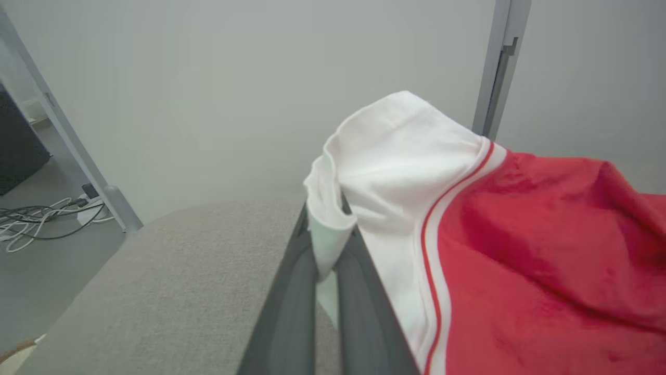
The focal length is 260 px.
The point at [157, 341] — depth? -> 20.7 cm
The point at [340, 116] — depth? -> 57.0 cm
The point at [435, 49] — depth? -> 49.3 cm
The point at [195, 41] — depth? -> 49.4 cm
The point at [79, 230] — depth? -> 95.2 cm
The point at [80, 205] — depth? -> 103.5 cm
